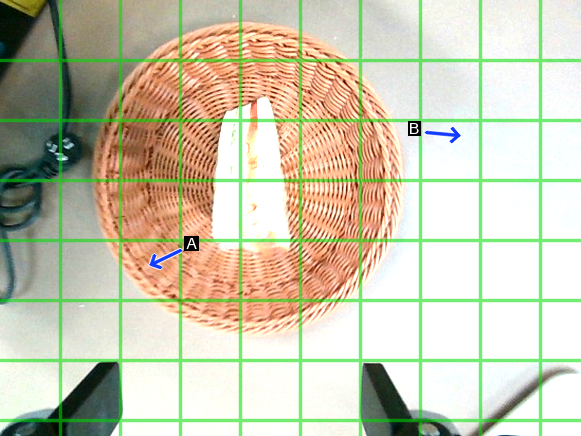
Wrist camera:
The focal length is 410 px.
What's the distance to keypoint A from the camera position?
about 41.8 cm
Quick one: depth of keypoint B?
about 42.2 cm
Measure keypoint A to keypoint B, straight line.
about 33.8 cm
